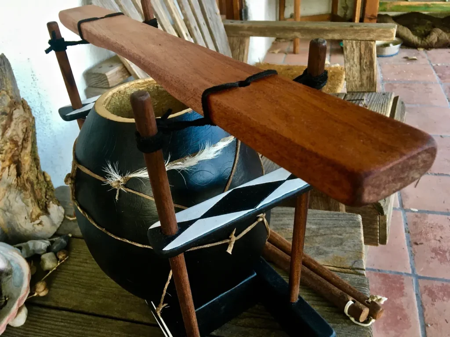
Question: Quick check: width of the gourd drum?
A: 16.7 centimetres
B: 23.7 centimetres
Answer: B

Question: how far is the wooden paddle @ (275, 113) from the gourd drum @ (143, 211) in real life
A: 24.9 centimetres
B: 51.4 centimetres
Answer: A

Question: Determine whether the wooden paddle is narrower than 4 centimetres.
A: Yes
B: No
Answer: B

